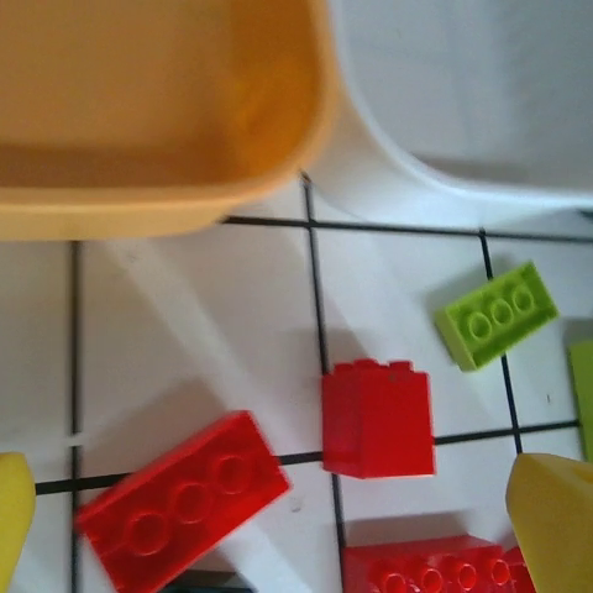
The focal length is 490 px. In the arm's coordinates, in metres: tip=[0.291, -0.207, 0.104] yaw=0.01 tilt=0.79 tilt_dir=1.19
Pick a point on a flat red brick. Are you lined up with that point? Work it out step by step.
Flat red brick: pixel (184, 500)
Where the gripper would land if lowered straight down: (185, 456)
Offset right in the picture ≈ 0.001 m
Offset up in the picture ≈ -0.014 m
Picture right, in the arm's axes = (cos(yaw), sin(yaw)) = (cos(0.01), sin(0.01)) = (1.000, 0.010)
Picture up, in the arm's axes = (-sin(yaw), cos(yaw)) = (-0.010, 1.000)
Move = offset right × picture right + offset up × picture up = 0.001 × (1.000, 0.010) + (-0.014) × (-0.010, 1.000) = (0.001, -0.014) m
Goal = tip + move = (0.291, -0.207) + (0.001, -0.014) = (0.292, -0.221) m
Length of the move = √(0.001² + (-0.014)²) = 0.014 m
Lined up (within 0.02 m)? 0.014 < 0.02, so yes
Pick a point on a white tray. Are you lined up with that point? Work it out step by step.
White tray: pixel (487, 99)
Where the gripper would land if lowered straight down: (185, 456)
Offset right in the picture ≈ 0.166 m
Offset up in the picture ≈ 0.188 m
Picture right, in the arm's axes = (cos(yaw), sin(yaw)) = (cos(0.01), sin(0.01)) = (1.000, 0.010)
Picture up, in the arm's axes = (-sin(yaw), cos(yaw)) = (-0.010, 1.000)
Move = offset right × picture right + offset up × picture up = 0.166 × (1.000, 0.010) + 0.188 × (-0.010, 1.000) = (0.164, 0.190) m
Goal = tip + move = (0.291, -0.207) + (0.164, 0.190) = (0.455, -0.017) m
Length of the move = √(0.164² + 0.190²) = 0.251 m
Lined up (within 0.02 m)? 0.251 ≥ 0.02, so no
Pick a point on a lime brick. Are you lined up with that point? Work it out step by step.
Lime brick: pixel (496, 314)
Where the gripper would land if lowered straight down: (185, 456)
Offset right in the picture ≈ 0.152 m
Offset up in the picture ≈ 0.062 m
Picture right, in the arm's axes = (cos(yaw), sin(yaw)) = (cos(0.01), sin(0.01)) = (1.000, 0.010)
Picture up, in the arm's axes = (-sin(yaw), cos(yaw)) = (-0.010, 1.000)
Move = offset right × picture right + offset up × picture up = 0.152 × (1.000, 0.010) + 0.062 × (-0.010, 1.000) = (0.151, 0.064) m
Goal = tip + move = (0.291, -0.207) + (0.151, 0.064) = (0.442, -0.143) m
Length of the move = √(0.151² + 0.064²) = 0.164 m
Lined up (within 0.02 m)? 0.164 ≥ 0.02, so no
